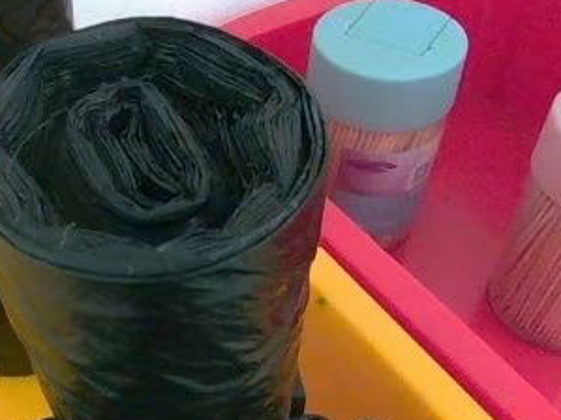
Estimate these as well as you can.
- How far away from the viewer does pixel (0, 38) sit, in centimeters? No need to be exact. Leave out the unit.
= 17
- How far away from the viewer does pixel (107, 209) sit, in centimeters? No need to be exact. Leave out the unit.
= 10
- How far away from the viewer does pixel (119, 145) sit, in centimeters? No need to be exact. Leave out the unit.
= 11
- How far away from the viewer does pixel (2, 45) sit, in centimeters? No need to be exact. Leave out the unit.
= 18
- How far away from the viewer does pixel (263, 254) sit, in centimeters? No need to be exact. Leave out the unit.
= 9
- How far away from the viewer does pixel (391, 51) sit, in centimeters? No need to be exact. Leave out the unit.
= 26
